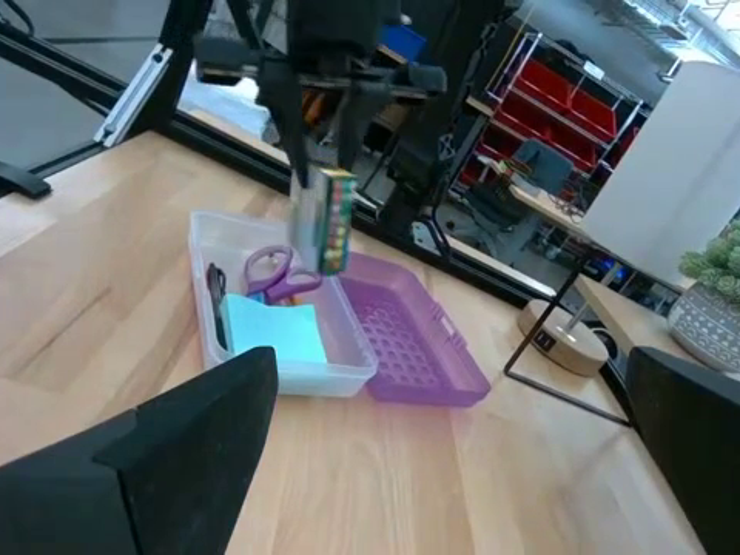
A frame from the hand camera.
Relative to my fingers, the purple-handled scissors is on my left.
